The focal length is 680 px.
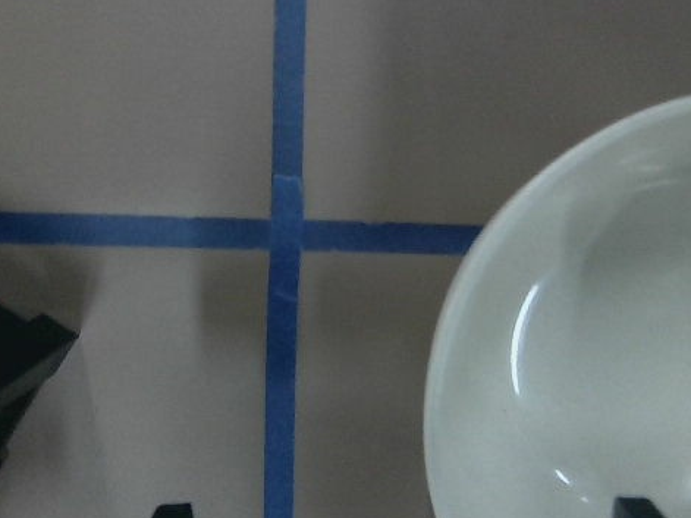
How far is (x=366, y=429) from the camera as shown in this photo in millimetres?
226

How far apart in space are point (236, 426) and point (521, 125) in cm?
13.5

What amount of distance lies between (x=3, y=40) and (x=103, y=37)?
0.098ft

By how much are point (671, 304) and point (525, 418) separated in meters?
0.061

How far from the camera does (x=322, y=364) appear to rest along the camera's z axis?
0.731 feet

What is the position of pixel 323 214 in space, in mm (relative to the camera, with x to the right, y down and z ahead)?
(-7, -14, 218)

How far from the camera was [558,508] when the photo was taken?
21.7 centimetres

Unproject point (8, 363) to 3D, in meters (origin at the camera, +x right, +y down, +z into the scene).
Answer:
(-0.094, 0.029, 0.188)

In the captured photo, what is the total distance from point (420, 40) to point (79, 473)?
179 mm

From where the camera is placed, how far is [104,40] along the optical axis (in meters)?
0.209

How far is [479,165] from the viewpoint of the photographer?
219 mm

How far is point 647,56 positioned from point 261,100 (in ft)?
0.406

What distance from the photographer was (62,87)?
0.688 feet

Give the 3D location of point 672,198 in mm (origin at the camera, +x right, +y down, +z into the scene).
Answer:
(100, -18, 209)

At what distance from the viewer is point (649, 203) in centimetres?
20.9

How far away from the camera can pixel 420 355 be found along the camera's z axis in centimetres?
22.4

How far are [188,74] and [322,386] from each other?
108mm

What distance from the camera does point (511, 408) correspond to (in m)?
0.217
